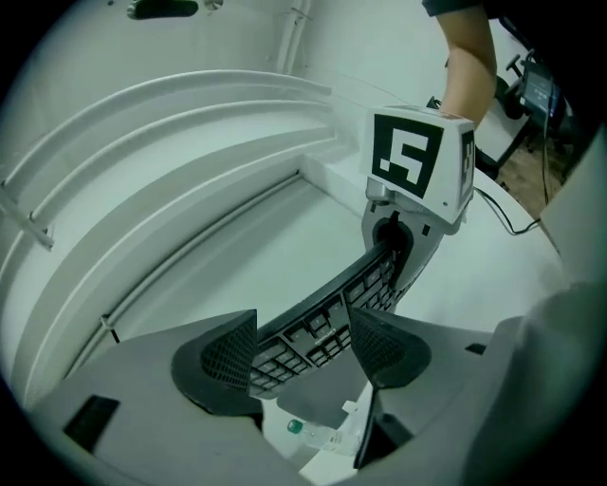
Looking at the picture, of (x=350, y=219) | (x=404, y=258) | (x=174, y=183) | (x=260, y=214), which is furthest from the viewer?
(x=350, y=219)

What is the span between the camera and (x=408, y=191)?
88 mm

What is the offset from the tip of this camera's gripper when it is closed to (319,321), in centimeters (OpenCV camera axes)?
(0.7, 1.7, 0.7)

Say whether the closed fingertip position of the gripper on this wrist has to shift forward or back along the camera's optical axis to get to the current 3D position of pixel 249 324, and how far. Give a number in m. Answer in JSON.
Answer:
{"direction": "back", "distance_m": 0.035}

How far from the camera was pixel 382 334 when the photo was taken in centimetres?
4.9

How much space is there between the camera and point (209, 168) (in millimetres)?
679

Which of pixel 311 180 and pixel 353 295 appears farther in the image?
pixel 311 180

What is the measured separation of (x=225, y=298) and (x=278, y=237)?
1.436 ft

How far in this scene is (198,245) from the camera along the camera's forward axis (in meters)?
0.69

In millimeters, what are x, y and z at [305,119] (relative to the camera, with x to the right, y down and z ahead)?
(36, -1195, 1143)

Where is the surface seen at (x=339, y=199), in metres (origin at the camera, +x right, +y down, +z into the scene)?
(0.317, -0.361, 1.182)

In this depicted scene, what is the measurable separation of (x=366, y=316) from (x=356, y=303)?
0.07m

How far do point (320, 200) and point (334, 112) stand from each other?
52.47 inches

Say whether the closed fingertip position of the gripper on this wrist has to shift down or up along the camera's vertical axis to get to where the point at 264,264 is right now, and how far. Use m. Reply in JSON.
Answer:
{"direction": "down", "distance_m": 0.066}

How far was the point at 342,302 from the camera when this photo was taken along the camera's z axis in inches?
4.91

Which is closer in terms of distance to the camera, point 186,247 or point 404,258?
point 404,258

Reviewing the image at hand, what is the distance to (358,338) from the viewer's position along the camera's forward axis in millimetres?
70

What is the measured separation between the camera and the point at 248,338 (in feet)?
0.25

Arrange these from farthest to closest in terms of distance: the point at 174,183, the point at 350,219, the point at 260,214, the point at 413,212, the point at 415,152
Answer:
the point at 350,219 > the point at 260,214 > the point at 174,183 > the point at 413,212 > the point at 415,152

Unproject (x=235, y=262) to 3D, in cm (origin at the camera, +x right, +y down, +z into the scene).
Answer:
(-34.6, 10.8, 70.3)

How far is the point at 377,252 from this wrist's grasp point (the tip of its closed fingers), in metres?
0.09

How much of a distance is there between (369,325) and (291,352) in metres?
0.10

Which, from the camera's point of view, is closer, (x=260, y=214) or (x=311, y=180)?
(x=260, y=214)

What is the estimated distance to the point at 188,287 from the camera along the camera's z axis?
573 mm

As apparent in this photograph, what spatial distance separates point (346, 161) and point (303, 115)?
0.60m

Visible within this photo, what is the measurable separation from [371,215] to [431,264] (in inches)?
21.14

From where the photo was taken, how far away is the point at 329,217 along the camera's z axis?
3.421ft
